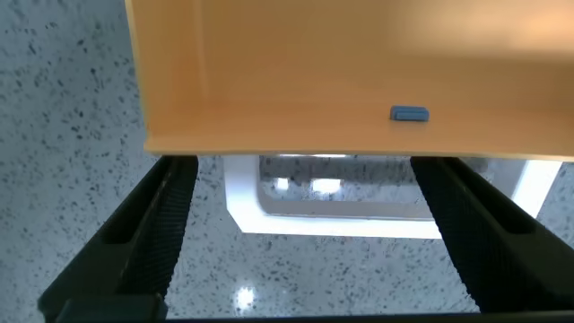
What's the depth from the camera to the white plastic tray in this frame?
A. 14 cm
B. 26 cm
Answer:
A
